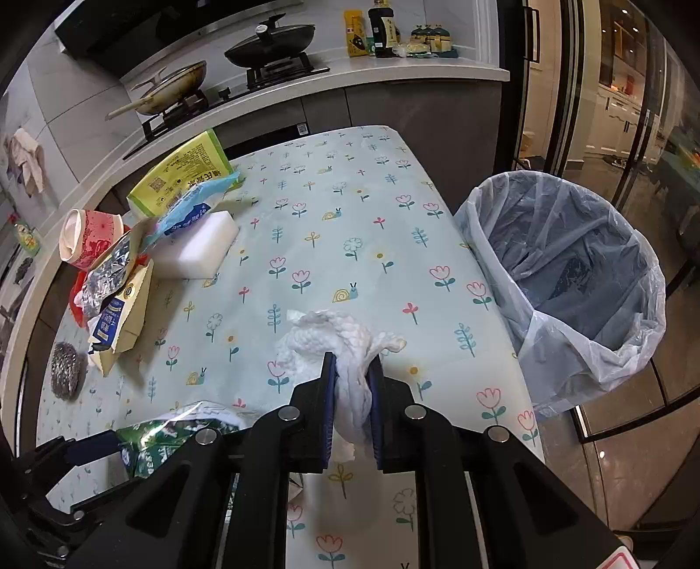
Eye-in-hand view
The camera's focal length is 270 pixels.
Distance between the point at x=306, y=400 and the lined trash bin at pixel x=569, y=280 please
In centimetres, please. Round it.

approx. 42 cm

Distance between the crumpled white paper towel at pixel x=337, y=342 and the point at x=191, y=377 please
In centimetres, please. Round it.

approx. 14 cm

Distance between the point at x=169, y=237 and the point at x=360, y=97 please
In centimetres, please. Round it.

approx. 63 cm

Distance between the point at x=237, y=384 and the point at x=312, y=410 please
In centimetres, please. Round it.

approx. 12 cm

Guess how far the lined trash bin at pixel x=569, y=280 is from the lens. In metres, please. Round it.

approx. 0.32 m

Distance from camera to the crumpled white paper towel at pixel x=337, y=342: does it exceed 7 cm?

yes

